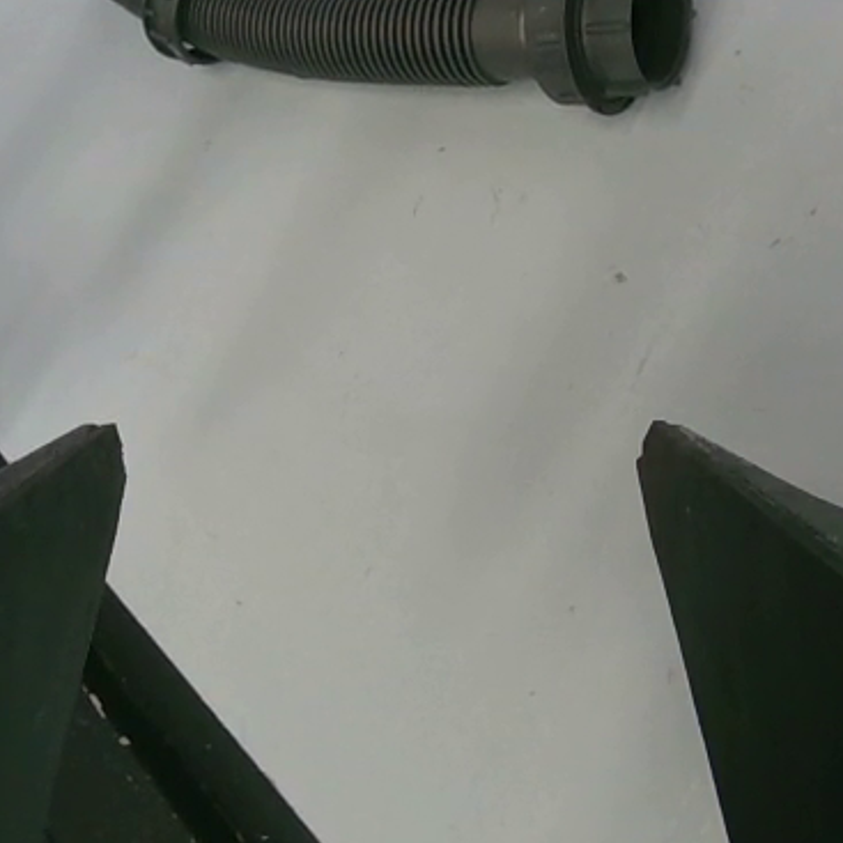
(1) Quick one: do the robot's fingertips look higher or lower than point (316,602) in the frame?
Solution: higher
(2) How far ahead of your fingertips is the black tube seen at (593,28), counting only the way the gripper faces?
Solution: about 21 centimeters
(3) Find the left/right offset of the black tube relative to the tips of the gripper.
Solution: right: 8 centimeters
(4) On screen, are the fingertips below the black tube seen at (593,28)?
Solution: yes
